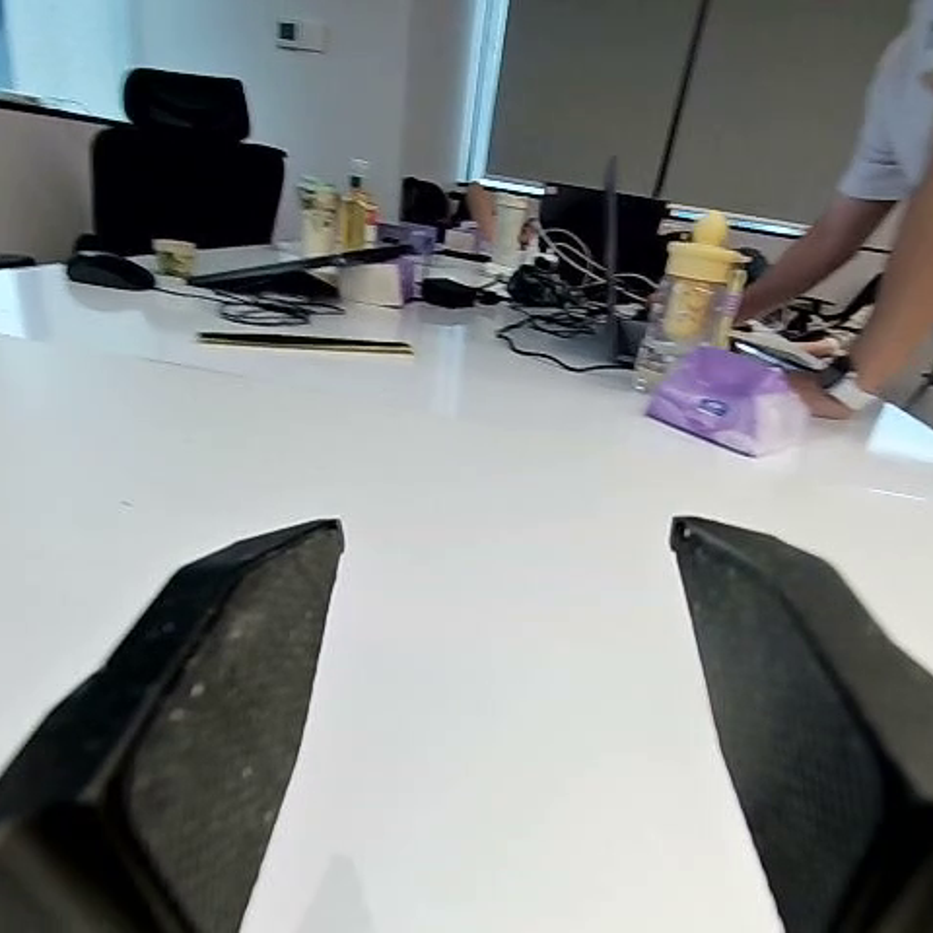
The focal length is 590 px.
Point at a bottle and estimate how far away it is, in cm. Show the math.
Position in the image: (696, 302)
Edges: (657, 295), (730, 316)
Apparent size = sqrt((730 - 657)^2 + (316 - 295)^2) = 76 px
Real size ≈ 7.5 cm
Distance = focal length * real size / apparent size = 590 * 7.5 / 76 = 58.2 cm
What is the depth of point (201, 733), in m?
0.061
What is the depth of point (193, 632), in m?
0.062
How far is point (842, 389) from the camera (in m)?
0.644
